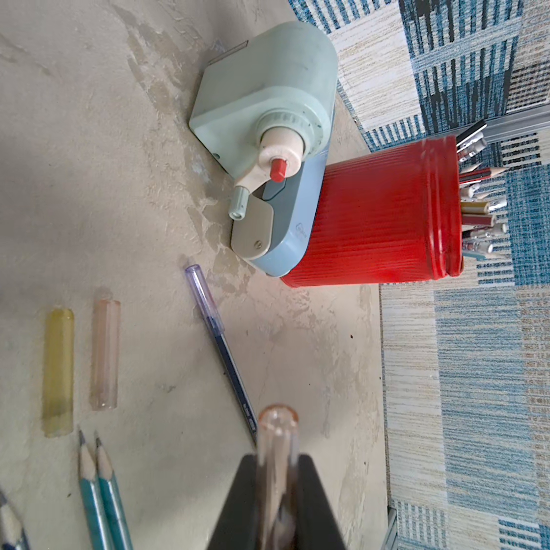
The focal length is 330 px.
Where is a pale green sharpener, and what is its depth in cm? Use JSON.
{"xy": [269, 84], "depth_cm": 18.2}
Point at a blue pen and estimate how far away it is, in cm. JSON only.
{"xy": [194, 273], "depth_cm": 20.0}
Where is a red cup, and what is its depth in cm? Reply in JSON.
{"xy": [387, 224], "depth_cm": 24.0}
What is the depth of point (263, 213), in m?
0.234
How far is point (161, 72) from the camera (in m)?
0.199
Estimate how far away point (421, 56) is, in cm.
51.1
